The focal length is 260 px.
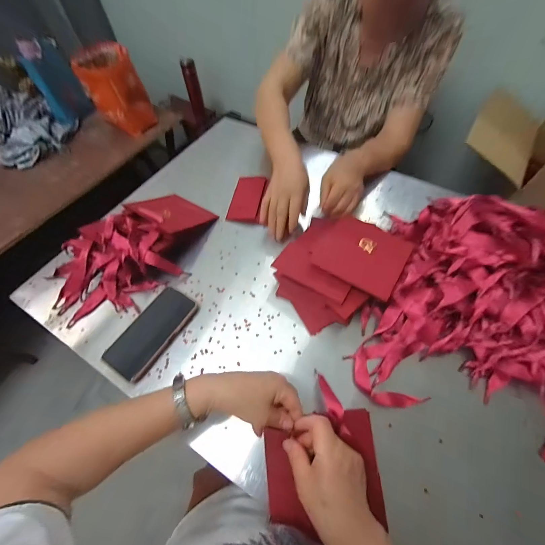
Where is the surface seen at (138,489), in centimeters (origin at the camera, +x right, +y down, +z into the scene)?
(-33.6, 54.5, 65.6)

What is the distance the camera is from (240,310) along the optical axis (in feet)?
1.563

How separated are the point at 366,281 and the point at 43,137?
59.42 inches

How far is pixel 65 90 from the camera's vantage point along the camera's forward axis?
1311 mm

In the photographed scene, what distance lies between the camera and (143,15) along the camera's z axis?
1610 millimetres

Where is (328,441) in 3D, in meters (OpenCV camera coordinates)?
(0.061, 0.184, 0.285)

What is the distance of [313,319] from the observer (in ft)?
1.498

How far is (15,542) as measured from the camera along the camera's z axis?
0.624ft

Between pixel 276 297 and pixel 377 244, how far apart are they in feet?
0.680

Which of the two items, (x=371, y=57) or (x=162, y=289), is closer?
(x=162, y=289)

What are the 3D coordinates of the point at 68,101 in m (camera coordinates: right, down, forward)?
(-1.046, -0.877, 1.342)

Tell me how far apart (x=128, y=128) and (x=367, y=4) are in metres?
1.046

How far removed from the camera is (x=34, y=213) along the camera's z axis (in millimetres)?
1071

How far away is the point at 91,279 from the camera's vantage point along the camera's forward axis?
0.501 m

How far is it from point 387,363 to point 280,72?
0.661 meters

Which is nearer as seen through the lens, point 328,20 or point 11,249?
point 328,20

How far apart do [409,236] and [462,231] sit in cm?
8.6

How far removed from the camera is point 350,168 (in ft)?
1.658

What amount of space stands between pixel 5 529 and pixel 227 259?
0.418 meters

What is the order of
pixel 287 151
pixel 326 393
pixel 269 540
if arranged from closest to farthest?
pixel 269 540
pixel 326 393
pixel 287 151

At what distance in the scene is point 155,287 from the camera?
503 millimetres

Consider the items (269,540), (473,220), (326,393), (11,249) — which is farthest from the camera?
(11,249)

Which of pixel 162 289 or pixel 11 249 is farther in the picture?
pixel 11 249
